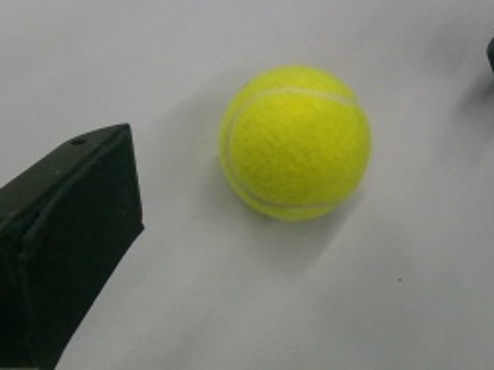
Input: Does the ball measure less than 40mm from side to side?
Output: No.
